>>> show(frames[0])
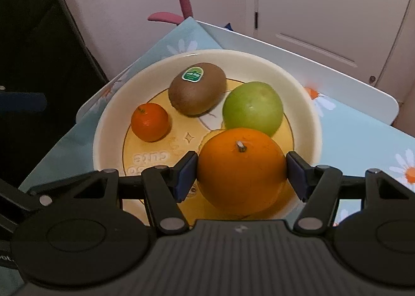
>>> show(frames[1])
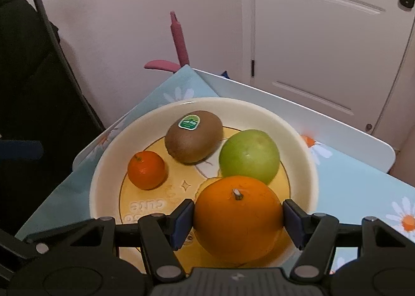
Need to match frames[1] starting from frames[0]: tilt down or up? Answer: up
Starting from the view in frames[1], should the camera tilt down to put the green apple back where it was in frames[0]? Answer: yes
